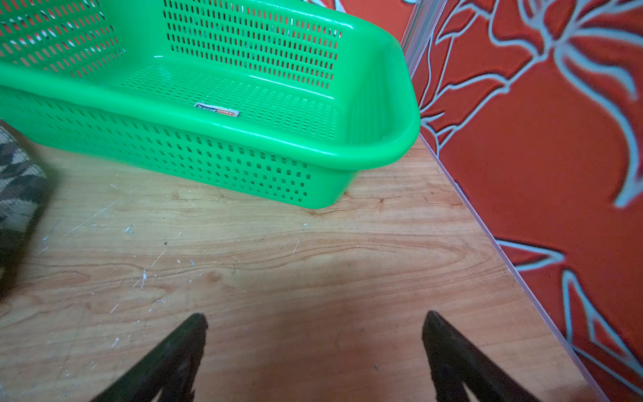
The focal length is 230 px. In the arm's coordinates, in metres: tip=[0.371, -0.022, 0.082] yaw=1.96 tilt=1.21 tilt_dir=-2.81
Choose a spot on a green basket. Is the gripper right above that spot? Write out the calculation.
Green basket: pixel (159, 66)
Going straight down, the gripper lands at: (299, 356)
Error right in the image: about -0.225 m
Error up in the image: about 0.324 m
Image right, in the arm's axes = (cos(yaw), sin(yaw)) = (cos(1.96), sin(1.96)) = (-0.379, 0.925)
Image up, in the arm's axes = (-sin(yaw), cos(yaw)) = (-0.925, -0.379)
Move = error right * image right + error up * image up = -0.225 * (-0.379, 0.925) + 0.324 * (-0.925, -0.379) = (-0.214, -0.331) m
Target = tip + move = (0.371, -0.022) + (-0.214, -0.331) = (0.157, -0.353) m
Distance to move = sqrt((-0.214)^2 + (-0.331)^2) = 0.394 m
Lined up (within 0.02 m)? 0.394 >= 0.02, so no
